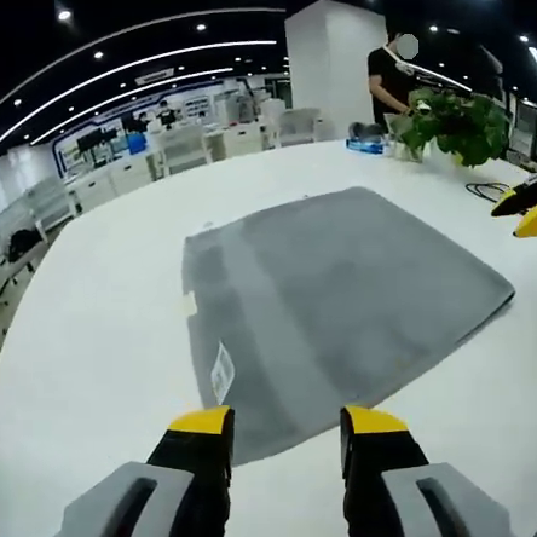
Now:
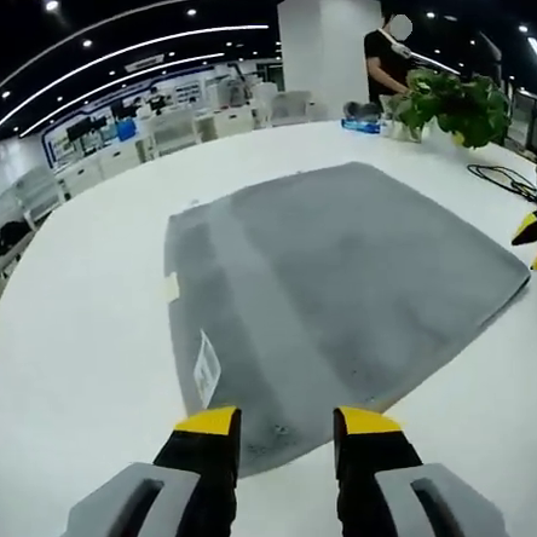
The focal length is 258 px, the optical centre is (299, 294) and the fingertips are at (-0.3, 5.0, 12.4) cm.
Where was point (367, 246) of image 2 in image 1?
[364, 268]
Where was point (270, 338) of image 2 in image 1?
[275, 350]
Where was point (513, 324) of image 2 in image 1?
[494, 337]
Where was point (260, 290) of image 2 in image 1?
[268, 309]
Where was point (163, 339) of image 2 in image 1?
[182, 350]
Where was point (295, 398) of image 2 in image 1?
[295, 399]
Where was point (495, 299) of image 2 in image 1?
[478, 315]
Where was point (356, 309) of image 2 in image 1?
[350, 325]
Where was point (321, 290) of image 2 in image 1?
[321, 310]
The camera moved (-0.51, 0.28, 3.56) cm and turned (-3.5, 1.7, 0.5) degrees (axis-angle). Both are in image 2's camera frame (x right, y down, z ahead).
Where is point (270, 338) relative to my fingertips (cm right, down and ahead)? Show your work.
In image 1: (275, 350)
Lens distortion: small
Without the rotation = (275, 350) rotated by (3.5, -1.7, -0.5) degrees = (268, 334)
Shift in y = 334 − 338 = -4 px, too small to triangulate
Depth by eye ≈ 19.1 cm
Right of the camera = (x − centre x) × depth / focal length = (270 − 299) × 19.1 / 258 = -2.1 cm
Down from the camera = (y − centre y) × depth / focal length = (338 − 294) × 19.1 / 258 = 3.3 cm
From the fingertips = (right, down, depth) − fingertips = (-2.1, 3.3, 19.1) − (-0.3, 5.0, 12.4) = (-1.8, -1.7, 6.7) cm
Would closing now pinch that exact spot? no
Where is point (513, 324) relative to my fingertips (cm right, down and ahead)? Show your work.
In image 1: (494, 337)
Lens distortion: too large to triangulate
Depth by eye ≈ 18.3 cm
Right of the camera ≈ 20.7 cm
Down from the camera ≈ 2.9 cm
From the fingertips = (right, down, depth) − fingertips = (20.7, 2.9, 18.3) − (-0.3, 5.0, 12.4) = (21.0, -2.1, 5.9) cm
Would closing now pinch that exact spot? no
